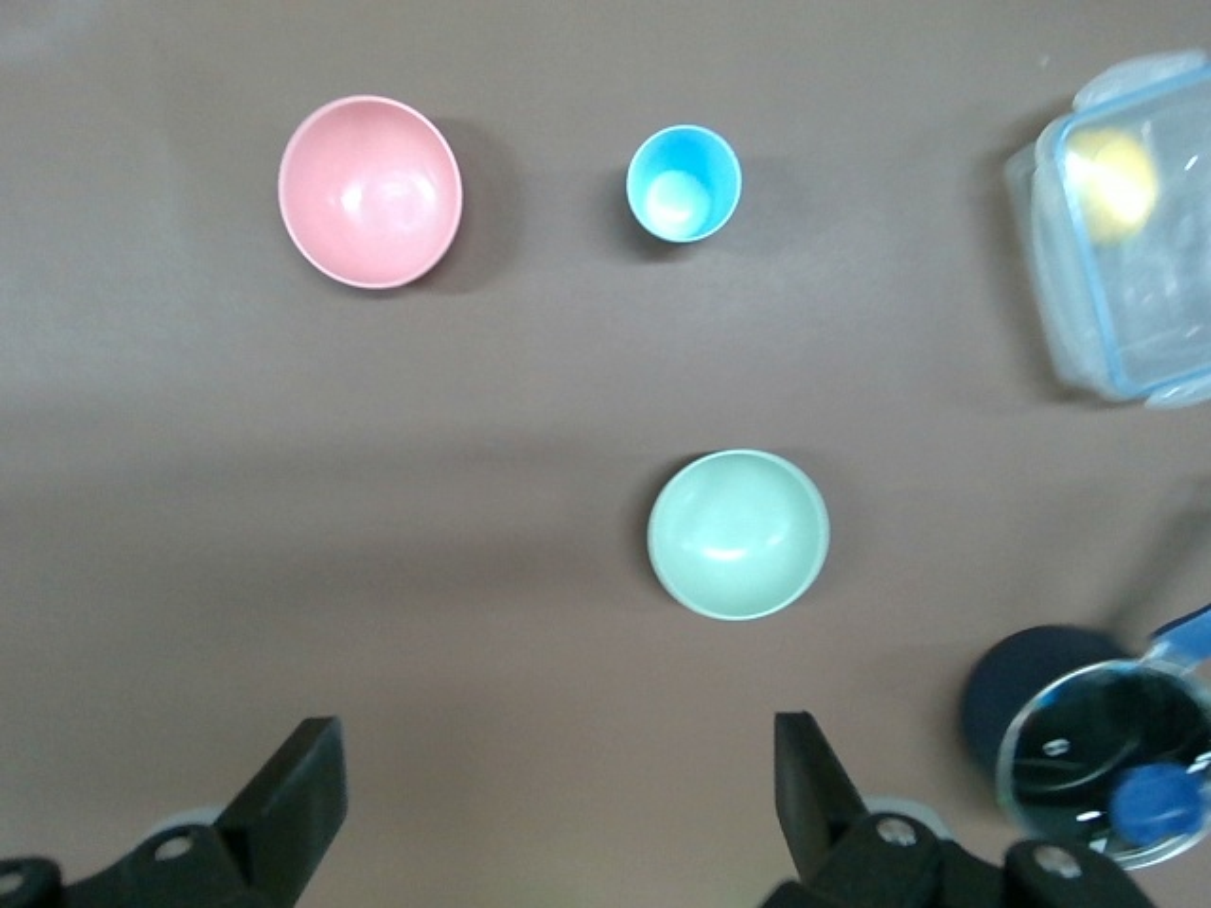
**Hey, how wide's the blue bowl @ (684, 174) in cm?**
Best guess: 8.1 centimeters.

**Find the depth of the blue bowl @ (684, 174). Give it in cm.**
I'd say 56.5 centimeters.

